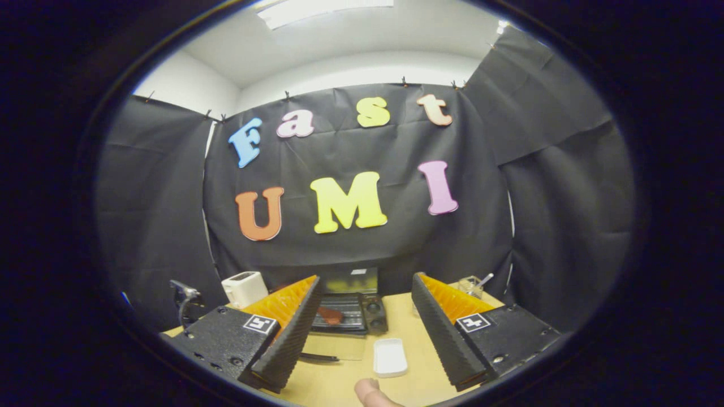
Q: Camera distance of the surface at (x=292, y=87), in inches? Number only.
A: 55.8
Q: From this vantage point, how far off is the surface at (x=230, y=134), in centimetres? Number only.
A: 95.6
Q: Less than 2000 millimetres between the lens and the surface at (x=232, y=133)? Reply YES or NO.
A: YES
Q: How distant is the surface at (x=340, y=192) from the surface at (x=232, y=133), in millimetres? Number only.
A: 982
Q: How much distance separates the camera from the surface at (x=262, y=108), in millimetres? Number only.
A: 993
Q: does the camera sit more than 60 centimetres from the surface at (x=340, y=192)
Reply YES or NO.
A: YES
